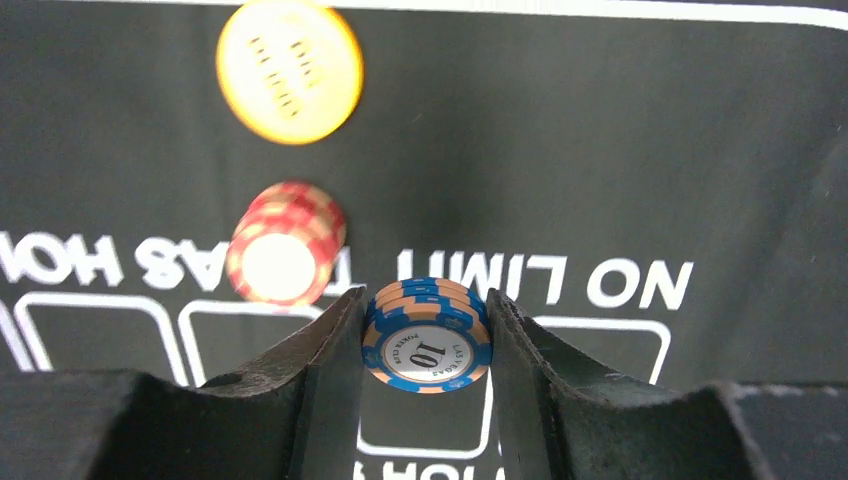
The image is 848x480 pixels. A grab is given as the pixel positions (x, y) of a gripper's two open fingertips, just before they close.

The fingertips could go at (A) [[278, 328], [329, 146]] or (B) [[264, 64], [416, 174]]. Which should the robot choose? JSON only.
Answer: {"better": "A", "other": "misses"}

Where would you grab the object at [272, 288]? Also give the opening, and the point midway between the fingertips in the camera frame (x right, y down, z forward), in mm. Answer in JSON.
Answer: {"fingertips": [[221, 193], [356, 285]], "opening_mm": 65, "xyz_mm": [-58, -2, 179]}

